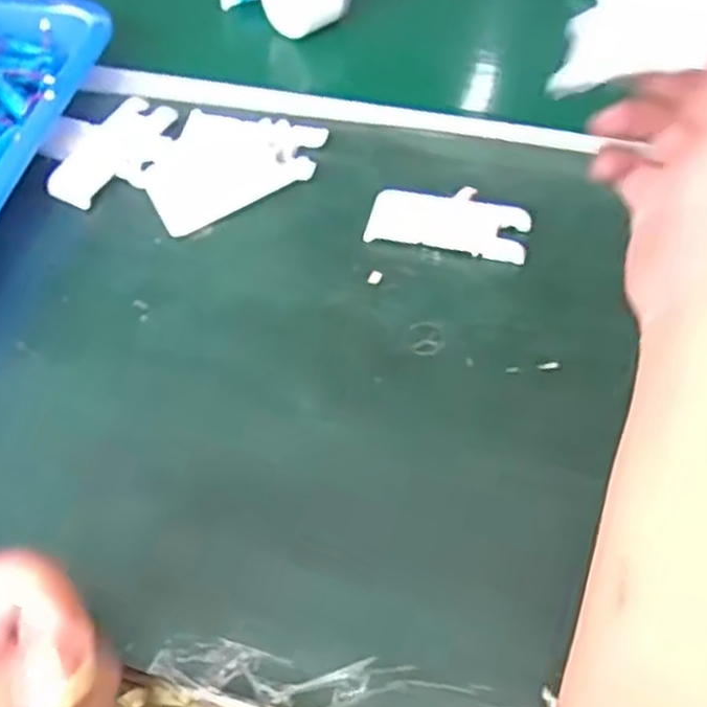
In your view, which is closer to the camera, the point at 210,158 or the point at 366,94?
the point at 210,158

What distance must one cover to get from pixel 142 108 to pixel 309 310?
222mm

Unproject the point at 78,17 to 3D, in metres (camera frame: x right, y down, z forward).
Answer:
(-0.210, -0.257, 0.631)

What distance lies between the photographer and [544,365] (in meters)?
0.485

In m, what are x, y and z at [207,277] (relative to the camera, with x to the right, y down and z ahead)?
(-0.095, -0.049, 0.537)

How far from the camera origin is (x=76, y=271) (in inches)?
21.27

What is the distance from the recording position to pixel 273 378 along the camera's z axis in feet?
1.579

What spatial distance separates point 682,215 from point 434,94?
38.3 cm

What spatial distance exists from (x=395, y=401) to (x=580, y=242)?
168 mm

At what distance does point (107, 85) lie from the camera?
2.021 ft

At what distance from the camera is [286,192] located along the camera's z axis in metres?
0.569

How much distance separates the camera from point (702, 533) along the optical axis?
12.71 inches

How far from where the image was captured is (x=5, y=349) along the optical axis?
0.503m

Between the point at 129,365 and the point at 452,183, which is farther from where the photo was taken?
the point at 452,183

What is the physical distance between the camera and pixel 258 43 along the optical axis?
73.1 cm

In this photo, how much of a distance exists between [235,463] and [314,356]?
85mm

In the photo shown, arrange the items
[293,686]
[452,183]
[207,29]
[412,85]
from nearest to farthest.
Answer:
[293,686] < [452,183] < [412,85] < [207,29]

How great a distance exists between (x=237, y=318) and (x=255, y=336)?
0.75 inches

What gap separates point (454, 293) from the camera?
1.711ft

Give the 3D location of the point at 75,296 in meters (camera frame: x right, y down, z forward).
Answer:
(-0.180, -0.037, 0.530)

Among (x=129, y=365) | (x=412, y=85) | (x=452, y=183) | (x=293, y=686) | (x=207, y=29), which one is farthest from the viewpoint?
(x=207, y=29)

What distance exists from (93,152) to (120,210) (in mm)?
57
